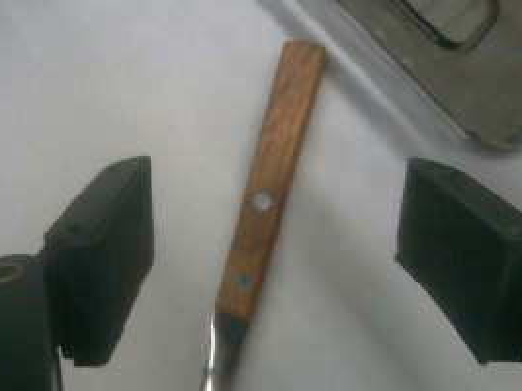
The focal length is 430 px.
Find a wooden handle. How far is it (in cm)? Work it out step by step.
Position in the image: (272, 165)
Opposite edges: (233, 316), (306, 44)
Span in pixels = √((306 − 233)² + (316 − 44)²) = 282 px
Real span ≈ 9.7 cm
Depth = focal length × real span / span in pixels = 430 × 9.7 / 282 = 14.8 cm
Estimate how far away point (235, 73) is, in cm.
16.6
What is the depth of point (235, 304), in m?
0.14
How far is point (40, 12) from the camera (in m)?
0.19
